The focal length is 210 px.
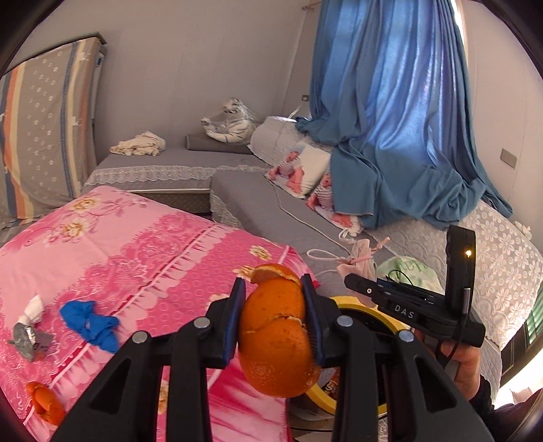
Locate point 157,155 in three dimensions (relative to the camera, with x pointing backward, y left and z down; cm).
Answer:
(-150.8, 97.9, -64.7)

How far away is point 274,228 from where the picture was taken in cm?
86.1

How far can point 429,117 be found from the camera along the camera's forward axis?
33.09 inches

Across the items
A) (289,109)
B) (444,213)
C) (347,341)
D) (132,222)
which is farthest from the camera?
(289,109)

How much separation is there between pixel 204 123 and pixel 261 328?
220.3 centimetres

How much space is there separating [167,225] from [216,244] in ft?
0.453

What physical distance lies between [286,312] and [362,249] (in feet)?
0.610

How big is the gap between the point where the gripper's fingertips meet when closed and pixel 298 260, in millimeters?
386

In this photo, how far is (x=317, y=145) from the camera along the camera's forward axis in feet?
4.767

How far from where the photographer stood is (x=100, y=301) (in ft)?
0.789

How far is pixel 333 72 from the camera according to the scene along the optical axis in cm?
140.6

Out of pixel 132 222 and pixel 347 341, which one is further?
pixel 132 222

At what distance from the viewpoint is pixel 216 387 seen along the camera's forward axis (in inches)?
7.40

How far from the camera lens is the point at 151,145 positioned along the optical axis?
4.901 ft

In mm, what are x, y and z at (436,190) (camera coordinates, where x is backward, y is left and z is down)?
(-748, -771, -191)

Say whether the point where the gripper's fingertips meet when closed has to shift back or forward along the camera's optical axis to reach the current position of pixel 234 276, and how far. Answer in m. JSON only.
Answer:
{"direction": "forward", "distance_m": 0.227}

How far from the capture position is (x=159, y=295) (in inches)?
11.35

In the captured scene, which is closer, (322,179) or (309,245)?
(309,245)

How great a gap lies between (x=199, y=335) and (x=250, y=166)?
167.9cm

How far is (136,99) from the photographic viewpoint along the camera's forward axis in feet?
4.866

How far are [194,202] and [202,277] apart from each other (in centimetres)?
124.6

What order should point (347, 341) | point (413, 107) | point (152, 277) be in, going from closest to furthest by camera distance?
point (347, 341) < point (152, 277) < point (413, 107)

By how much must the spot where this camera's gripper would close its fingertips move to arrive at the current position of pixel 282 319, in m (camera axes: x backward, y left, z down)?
(0.046, -0.005, 0.003)

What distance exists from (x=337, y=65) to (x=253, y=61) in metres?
1.060

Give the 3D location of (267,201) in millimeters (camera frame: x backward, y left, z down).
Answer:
(-1099, 24, -155)

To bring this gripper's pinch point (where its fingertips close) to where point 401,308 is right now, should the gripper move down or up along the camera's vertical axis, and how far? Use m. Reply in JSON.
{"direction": "down", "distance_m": 0.036}

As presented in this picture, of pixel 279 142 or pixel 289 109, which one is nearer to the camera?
pixel 279 142
